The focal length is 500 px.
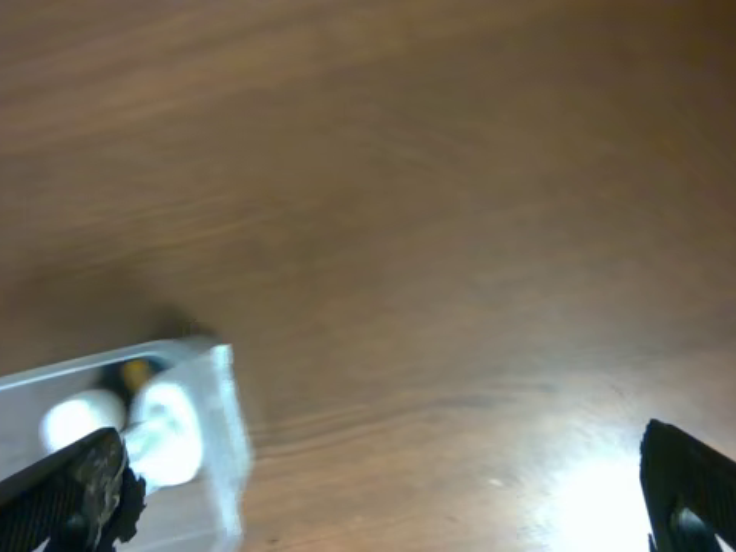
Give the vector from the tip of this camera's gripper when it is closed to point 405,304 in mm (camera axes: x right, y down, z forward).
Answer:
(29, -13, 275)

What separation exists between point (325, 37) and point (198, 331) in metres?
0.235

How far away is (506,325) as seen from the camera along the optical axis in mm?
372

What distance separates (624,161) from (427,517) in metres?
0.306

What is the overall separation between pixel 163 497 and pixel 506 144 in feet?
1.217

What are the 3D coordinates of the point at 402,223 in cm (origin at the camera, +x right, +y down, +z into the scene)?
(2.5, -3.9, 36.6)

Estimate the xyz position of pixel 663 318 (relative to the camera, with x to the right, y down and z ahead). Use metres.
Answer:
(0.222, 0.032, 0.373)

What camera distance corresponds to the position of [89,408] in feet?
1.056

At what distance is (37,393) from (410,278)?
0.964 feet

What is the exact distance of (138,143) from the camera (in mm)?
360

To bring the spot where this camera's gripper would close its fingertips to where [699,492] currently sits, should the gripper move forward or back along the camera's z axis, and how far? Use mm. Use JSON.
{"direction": "back", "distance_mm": 18}

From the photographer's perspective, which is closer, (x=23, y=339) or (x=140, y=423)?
(x=140, y=423)

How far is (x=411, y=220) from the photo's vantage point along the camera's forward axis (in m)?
0.366

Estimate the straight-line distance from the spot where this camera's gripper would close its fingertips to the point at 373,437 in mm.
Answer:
296

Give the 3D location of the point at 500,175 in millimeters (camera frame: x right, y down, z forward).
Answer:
(97, -74, 364)

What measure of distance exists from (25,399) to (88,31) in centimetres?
27.7

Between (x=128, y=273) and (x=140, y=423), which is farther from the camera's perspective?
(x=128, y=273)

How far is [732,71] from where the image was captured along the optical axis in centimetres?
36.2

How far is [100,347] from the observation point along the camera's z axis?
1.215ft

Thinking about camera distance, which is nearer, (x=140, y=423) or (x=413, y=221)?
(x=140, y=423)

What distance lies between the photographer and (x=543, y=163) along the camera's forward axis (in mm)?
364

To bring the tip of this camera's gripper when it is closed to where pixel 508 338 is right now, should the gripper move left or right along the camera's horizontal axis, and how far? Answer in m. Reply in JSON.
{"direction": "right", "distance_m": 0.106}

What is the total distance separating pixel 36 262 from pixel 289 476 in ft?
0.812

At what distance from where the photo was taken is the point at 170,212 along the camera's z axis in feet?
1.194

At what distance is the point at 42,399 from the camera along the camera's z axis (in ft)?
1.220
